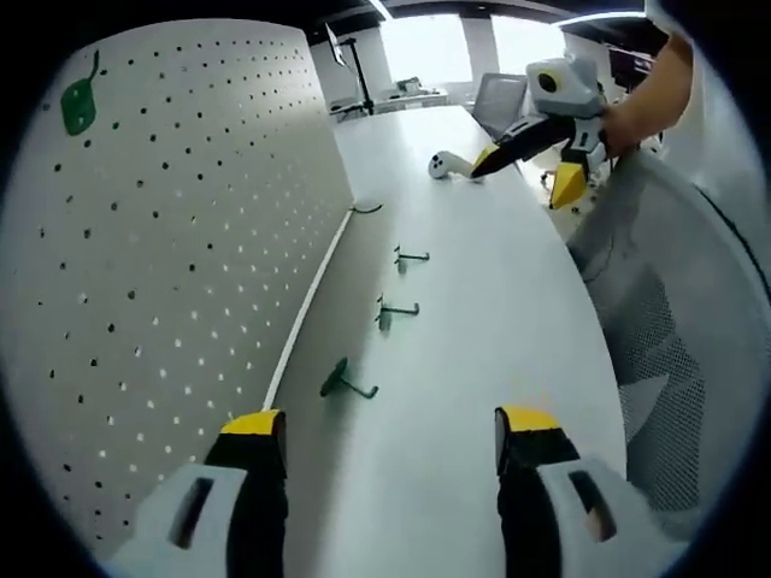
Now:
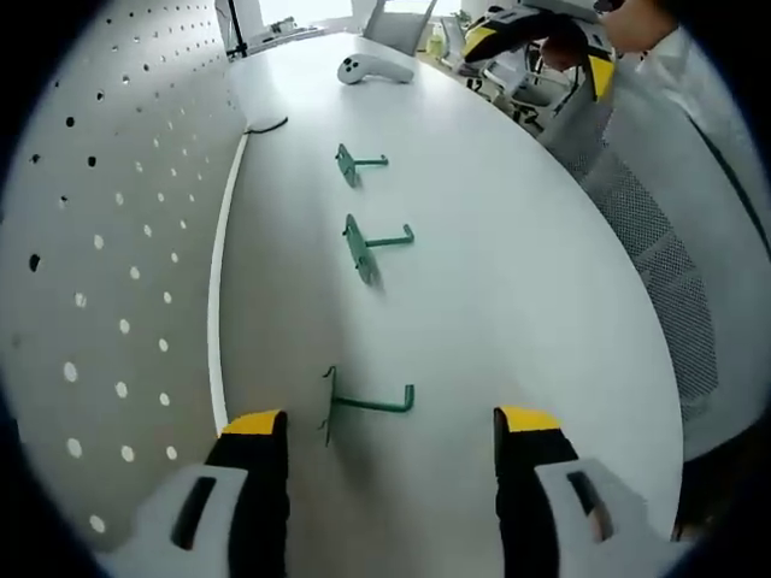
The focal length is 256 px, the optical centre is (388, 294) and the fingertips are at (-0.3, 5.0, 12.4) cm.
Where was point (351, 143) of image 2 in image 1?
[414, 239]
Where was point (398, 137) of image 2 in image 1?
[452, 237]
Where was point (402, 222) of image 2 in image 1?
[415, 301]
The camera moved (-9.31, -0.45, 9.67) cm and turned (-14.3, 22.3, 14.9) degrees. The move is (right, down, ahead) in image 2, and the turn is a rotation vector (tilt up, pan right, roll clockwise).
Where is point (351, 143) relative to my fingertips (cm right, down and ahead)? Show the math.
Same point in image 1: (414, 239)
Lens distortion: too large to triangulate
Estimated depth ~ 22.0 cm
Right of the camera ~ -3.7 cm
Down from the camera ~ -14.9 cm
From the fingertips = (right, down, depth) - fingertips = (-3.7, -14.9, 22.0) - (-0.3, 5.0, 12.4) = (-3.4, -19.9, 9.6) cm
Between the fingers? no
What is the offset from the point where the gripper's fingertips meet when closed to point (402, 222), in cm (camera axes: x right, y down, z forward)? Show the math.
Same point in image 1: (415, 301)
Lens distortion: small
With the camera's turn undone = (415, 301) rotated by (14.3, -22.3, -14.9) degrees = (305, 241)
Parallax in x = 305 - 402 = -97 px
Pixels from centre = 305 - 388 = -83 px
Depth = (focal length * move right - pixels from centre * move ahead) / parallax = (256 * (-9.31) - (-83) * 9.67) / (-97) = (-2383.36 - (-802.61)) / (-97) = -1580.75 / (-97) = 16.3 cm
Right of the camera = (x - centre x) * depth / focal length = (402 - 388) * 16.3 / 256 = 0.9 cm
Down from the camera = (y - centre y) * depth / focal length = (222 - 294) * 16.3 / 256 = -4.6 cm
From the fingertips = (right, down, depth) - fingertips = (0.9, -4.6, 16.3) - (-0.3, 5.0, 12.4) = (1.2, -9.6, 3.9) cm
Between the fingers? no
